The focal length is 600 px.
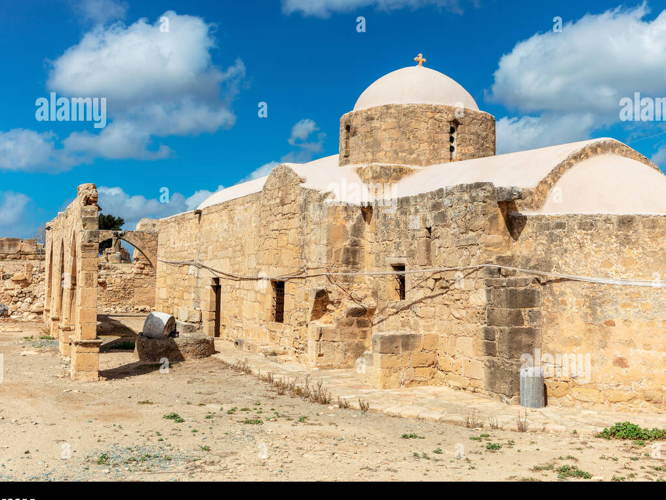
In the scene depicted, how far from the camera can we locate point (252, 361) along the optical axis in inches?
436

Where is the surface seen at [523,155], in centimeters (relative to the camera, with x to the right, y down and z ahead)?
(291, -145, 906)

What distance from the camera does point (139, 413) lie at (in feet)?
24.1

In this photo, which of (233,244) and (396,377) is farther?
(233,244)

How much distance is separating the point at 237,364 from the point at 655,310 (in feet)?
22.0

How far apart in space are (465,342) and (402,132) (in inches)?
187

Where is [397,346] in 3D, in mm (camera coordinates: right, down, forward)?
(916, 1354, 8557)

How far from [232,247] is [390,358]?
7.23 metres

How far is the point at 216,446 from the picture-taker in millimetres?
5808

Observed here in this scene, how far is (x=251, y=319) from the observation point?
13.4 m

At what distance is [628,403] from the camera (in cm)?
697

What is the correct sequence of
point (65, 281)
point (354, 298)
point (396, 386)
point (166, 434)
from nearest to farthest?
1. point (166, 434)
2. point (396, 386)
3. point (354, 298)
4. point (65, 281)

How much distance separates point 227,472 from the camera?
503 centimetres

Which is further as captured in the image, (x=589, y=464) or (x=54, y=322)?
(x=54, y=322)

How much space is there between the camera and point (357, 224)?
10474 mm

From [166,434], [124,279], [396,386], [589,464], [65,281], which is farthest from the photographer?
[124,279]

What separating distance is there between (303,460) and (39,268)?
16.6 m

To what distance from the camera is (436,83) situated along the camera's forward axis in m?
11.8

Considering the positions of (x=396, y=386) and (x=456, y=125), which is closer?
(x=396, y=386)

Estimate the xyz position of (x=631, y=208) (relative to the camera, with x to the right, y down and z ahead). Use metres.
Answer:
(3.70, -0.51, 7.30)

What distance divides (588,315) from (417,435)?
2.65 meters

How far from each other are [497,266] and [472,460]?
296 cm

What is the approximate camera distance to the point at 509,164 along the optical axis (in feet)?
29.5
